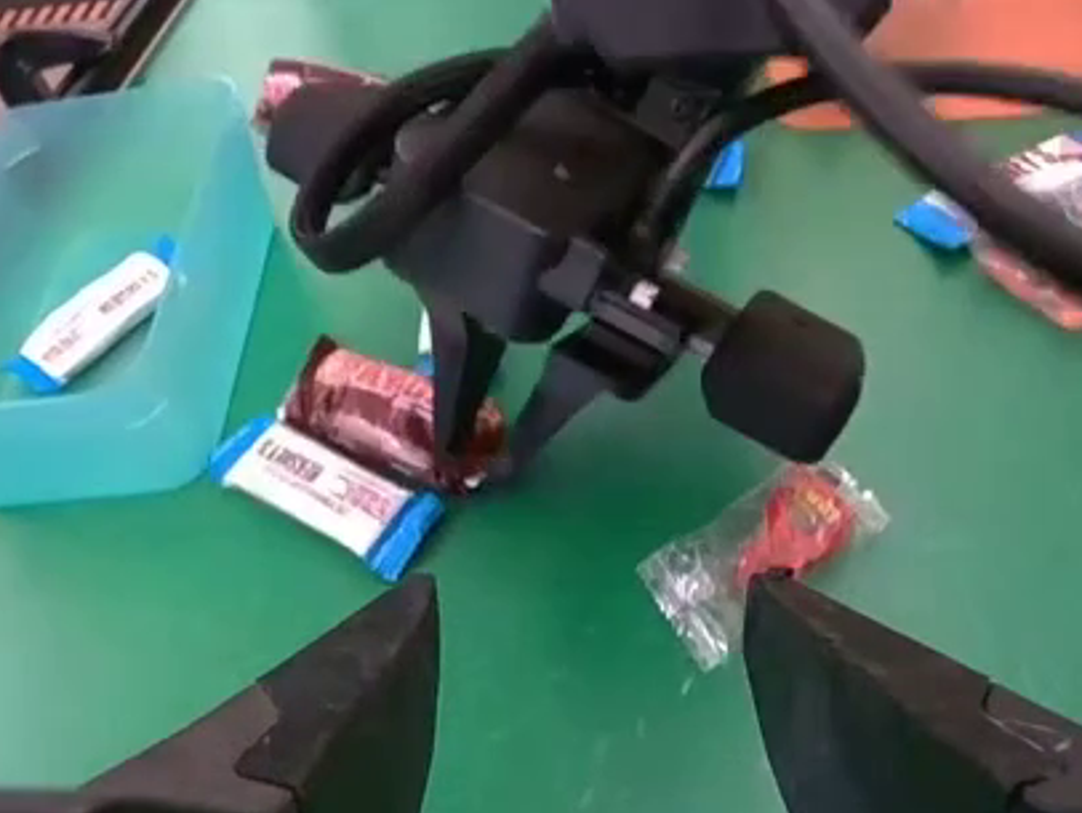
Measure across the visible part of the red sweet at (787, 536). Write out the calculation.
True span ≈ 7.5 cm
Endpoints: (669, 620), (859, 486)
Span in the image = sqrt((859 - 669)^2 + (620 - 486)^2) = 232 px
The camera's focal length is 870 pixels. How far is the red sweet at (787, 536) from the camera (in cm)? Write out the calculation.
Distance = focal length * true span / span in the image = 870 * 7.5 / 232 = 28.1 cm
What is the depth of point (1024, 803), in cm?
5.6
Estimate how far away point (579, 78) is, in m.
0.21
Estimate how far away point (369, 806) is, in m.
0.07
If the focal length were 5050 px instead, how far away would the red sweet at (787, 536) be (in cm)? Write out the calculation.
Distance = focal length * true span / span in the image = 5050 * 7.5 / 232 = 163.3 cm
